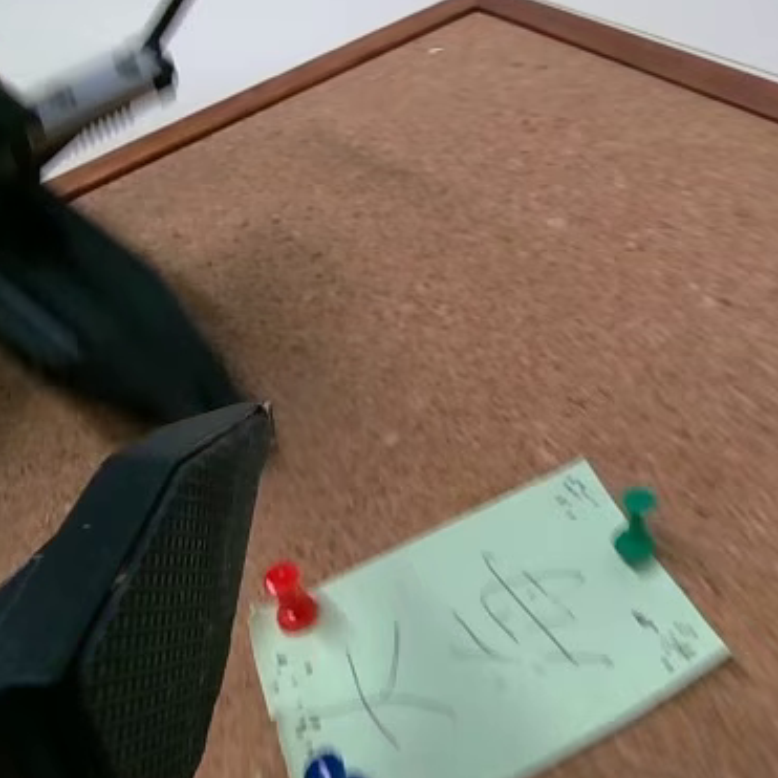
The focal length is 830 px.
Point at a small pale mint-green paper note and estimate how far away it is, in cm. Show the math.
Position in the image: (487, 657)
Edge pixels: (283, 749), (664, 573)
Size in pixels = √((664 − 283)² + (749 − 573)²) = 420 px
True size ≈ 7.4 cm
Distance = focal length × true size / size in pixels = 830 × 7.4 / 420 = 14.6 cm
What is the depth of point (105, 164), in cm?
30.1
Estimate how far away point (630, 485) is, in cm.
16.8
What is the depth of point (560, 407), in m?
0.186
